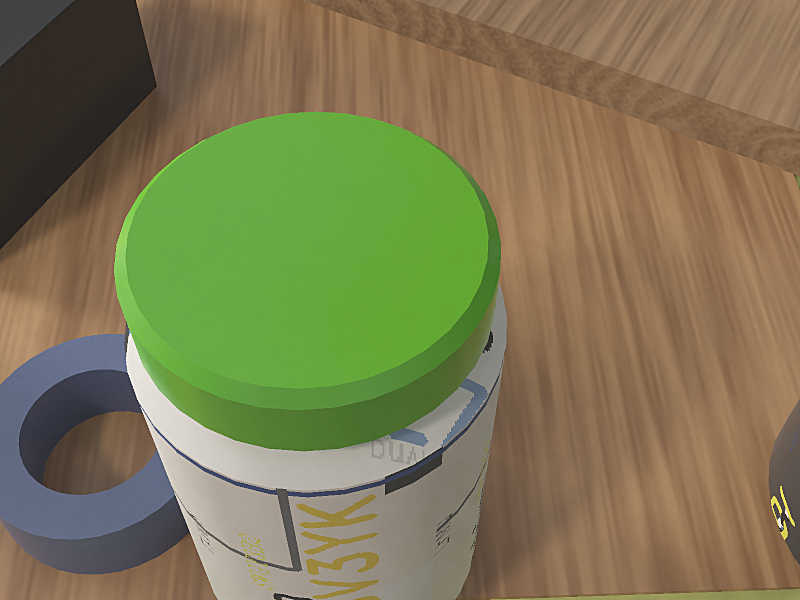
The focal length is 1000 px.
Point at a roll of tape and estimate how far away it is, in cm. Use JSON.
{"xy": [29, 441], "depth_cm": 22.8}
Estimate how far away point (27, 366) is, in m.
0.23
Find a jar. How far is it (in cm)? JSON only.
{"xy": [318, 355], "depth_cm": 13.1}
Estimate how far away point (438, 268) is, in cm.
14.0
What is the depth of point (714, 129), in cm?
30.0
